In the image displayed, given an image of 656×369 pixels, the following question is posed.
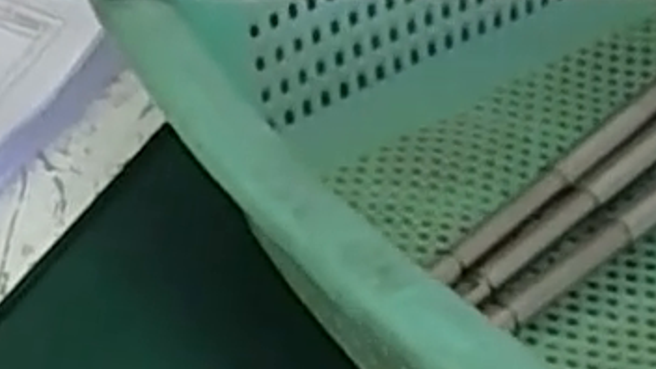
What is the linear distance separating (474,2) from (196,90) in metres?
0.135

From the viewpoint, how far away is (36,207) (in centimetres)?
30.9

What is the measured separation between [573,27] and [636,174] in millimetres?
71

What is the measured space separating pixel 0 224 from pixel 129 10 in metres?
0.085

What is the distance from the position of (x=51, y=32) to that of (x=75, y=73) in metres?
0.013

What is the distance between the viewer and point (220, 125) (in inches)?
8.44

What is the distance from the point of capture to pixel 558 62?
35.2 centimetres

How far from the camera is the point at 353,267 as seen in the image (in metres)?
0.184

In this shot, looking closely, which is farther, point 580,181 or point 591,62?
point 591,62

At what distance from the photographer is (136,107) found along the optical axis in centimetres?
32.9

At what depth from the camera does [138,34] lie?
237 millimetres

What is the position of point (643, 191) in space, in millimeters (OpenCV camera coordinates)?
(78, 2, 293)

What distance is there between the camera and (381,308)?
180mm

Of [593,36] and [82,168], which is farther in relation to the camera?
[593,36]

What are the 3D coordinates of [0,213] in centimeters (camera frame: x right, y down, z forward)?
(-8.1, 0.7, 30.5)

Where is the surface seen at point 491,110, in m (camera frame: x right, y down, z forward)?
(0.047, -0.021, 0.342)

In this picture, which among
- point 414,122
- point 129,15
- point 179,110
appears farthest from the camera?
point 414,122

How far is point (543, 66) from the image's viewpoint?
35.1 centimetres

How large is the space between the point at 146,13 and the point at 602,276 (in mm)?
120

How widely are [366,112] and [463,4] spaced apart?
4.1cm

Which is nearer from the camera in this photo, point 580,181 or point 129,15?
point 129,15

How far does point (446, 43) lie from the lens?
13.30 inches

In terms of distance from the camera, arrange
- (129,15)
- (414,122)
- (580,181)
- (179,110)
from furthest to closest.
(414,122)
(580,181)
(129,15)
(179,110)
